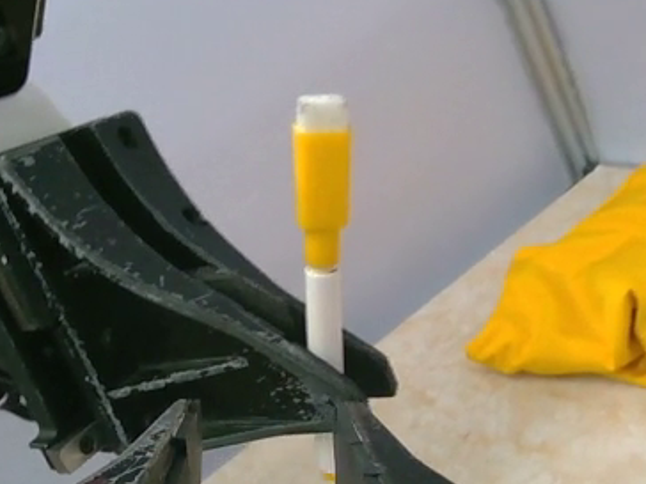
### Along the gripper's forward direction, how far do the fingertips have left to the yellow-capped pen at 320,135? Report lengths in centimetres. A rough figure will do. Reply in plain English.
In the gripper's forward direction, the gap from the tips to the yellow-capped pen at 320,135 measures 5 cm.

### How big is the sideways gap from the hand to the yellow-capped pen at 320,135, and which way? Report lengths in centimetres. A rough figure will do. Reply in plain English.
The side-to-side move that centers the gripper on the yellow-capped pen at 320,135 is 1 cm right.

